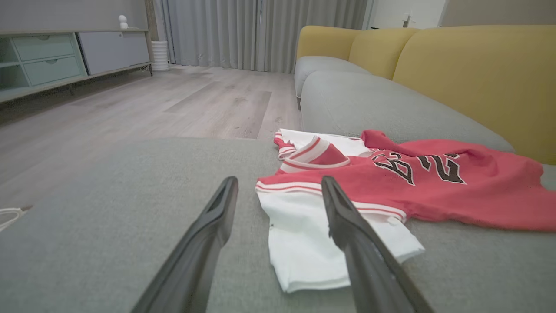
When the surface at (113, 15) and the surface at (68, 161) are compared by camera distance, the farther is the surface at (113, 15).
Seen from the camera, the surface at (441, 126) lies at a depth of 60 cm.
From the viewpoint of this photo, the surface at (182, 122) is 137 cm away.
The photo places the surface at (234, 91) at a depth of 217 cm.
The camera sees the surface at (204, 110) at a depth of 159 cm.
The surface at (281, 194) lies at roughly 22 cm from the camera.
